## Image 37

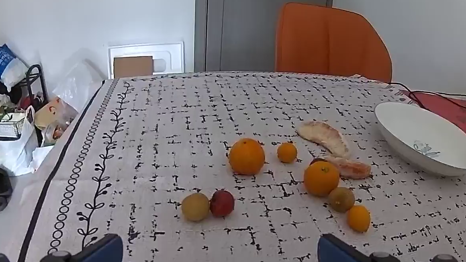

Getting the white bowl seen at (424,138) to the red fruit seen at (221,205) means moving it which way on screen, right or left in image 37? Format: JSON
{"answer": "left"}

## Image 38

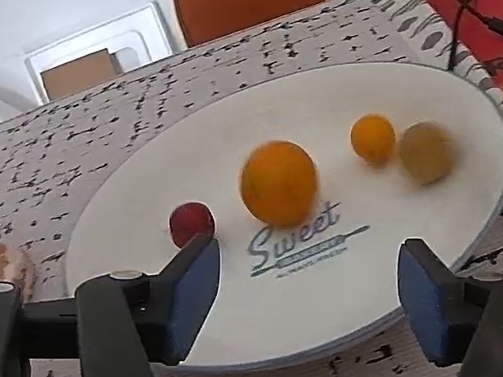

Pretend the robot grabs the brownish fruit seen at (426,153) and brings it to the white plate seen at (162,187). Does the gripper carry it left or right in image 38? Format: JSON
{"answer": "left"}

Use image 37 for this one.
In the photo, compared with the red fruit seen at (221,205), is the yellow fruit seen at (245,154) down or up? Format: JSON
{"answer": "up"}

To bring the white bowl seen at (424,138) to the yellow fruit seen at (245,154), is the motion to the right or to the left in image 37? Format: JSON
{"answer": "left"}

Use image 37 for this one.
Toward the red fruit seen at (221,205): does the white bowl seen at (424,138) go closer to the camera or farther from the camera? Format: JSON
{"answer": "closer"}

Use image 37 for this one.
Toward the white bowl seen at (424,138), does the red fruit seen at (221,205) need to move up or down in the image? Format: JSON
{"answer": "up"}

